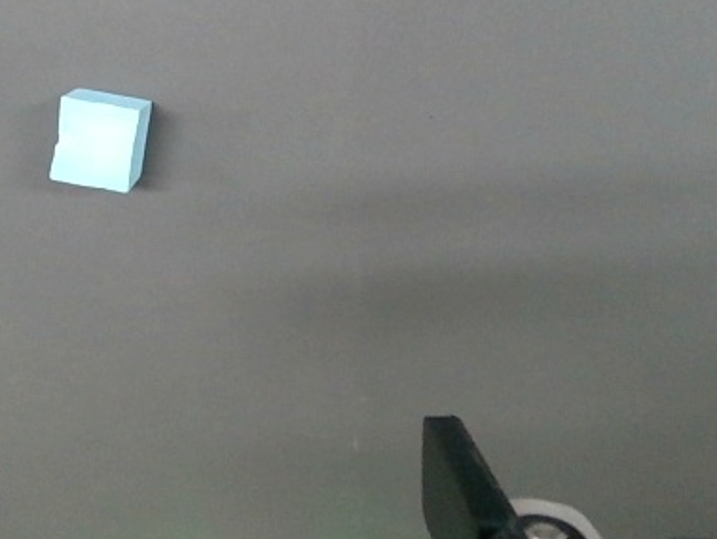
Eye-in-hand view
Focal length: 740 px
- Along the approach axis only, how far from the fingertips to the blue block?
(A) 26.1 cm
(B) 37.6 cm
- B
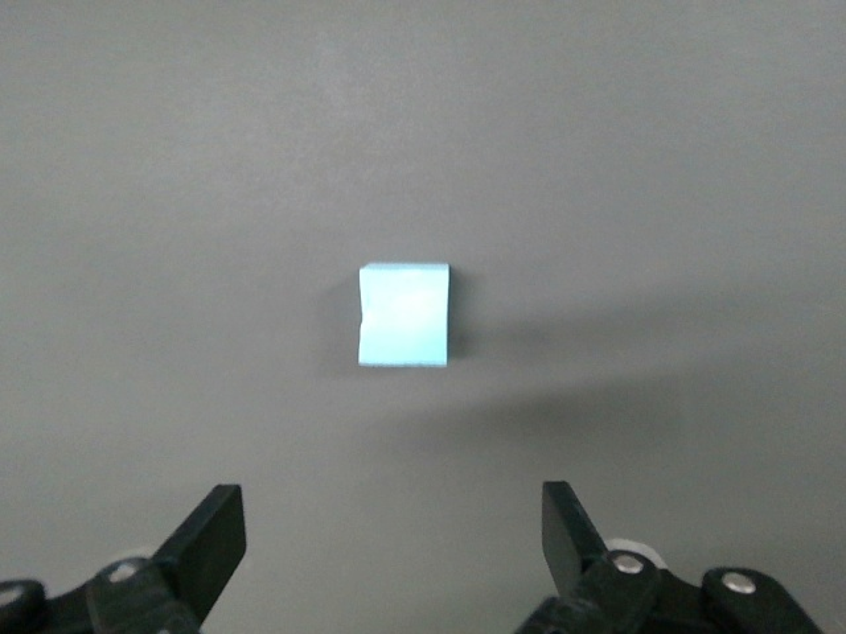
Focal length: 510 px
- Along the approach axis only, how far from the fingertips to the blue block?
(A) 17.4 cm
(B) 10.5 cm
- A
